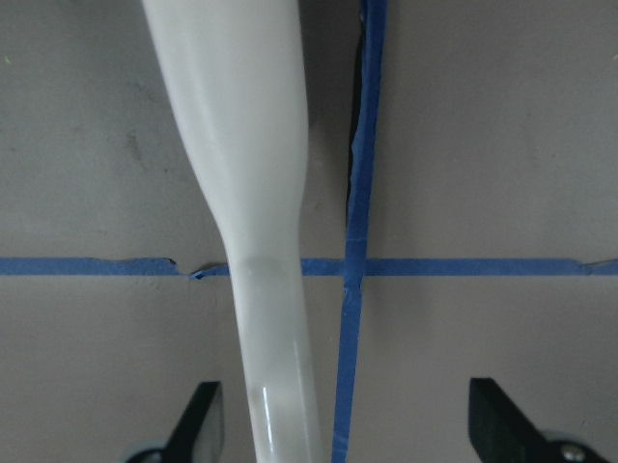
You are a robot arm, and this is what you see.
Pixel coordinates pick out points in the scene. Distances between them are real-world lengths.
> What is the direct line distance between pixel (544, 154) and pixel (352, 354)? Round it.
approx. 0.14 m
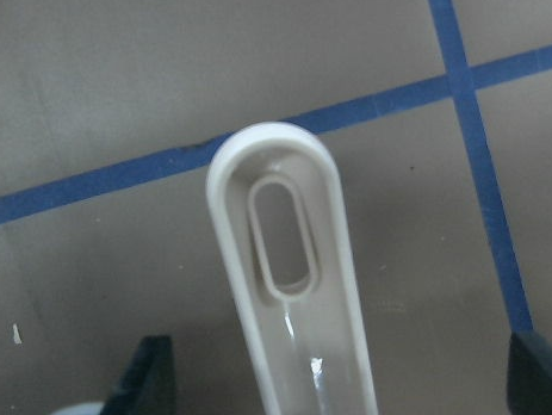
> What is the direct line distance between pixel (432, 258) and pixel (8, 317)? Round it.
approx. 0.17 m
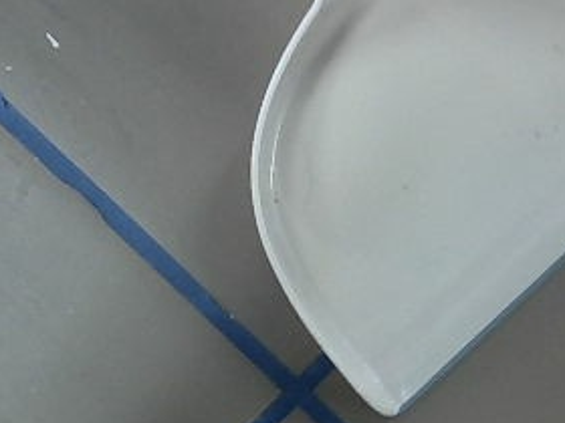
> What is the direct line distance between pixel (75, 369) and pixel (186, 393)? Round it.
approx. 0.05 m
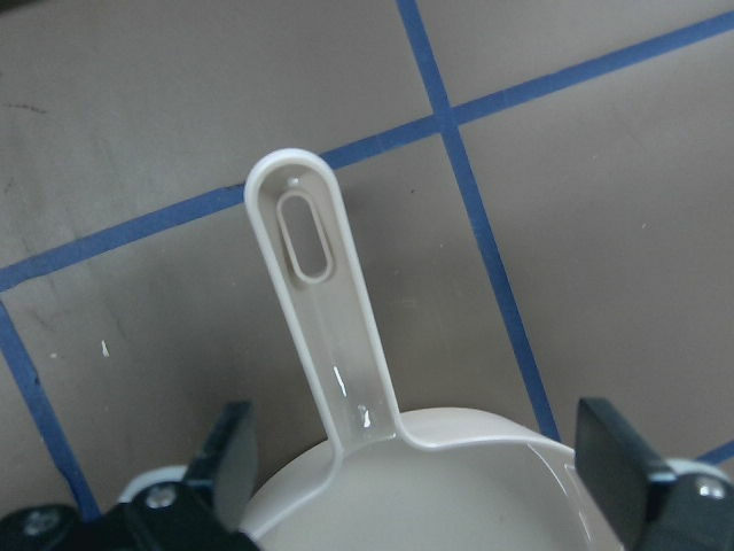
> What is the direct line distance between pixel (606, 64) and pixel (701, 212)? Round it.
approx. 0.10 m
